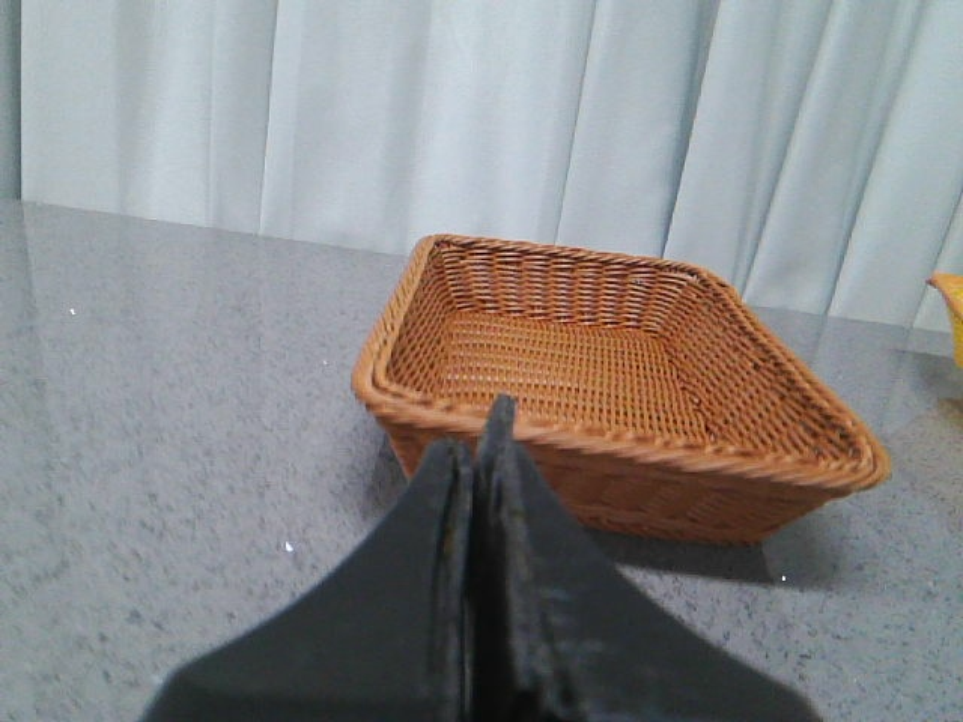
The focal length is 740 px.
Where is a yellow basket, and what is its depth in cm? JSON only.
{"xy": [941, 282], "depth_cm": 65.1}
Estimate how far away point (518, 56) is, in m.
0.735
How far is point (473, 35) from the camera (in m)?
0.732
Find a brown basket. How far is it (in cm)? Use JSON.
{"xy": [673, 424], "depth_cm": 45.9}
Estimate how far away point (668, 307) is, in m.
0.612
